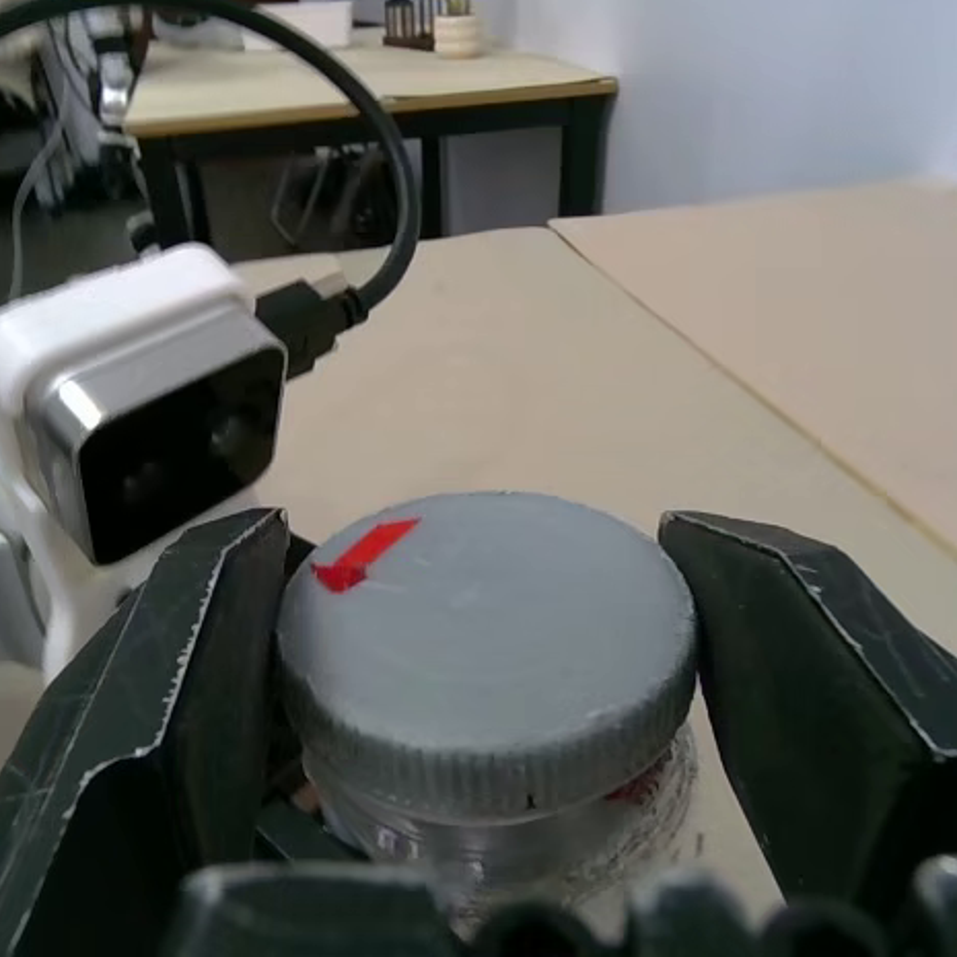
The round grey lid is roughly 4.3 cm across.
The depth of the round grey lid is 8.4 cm.
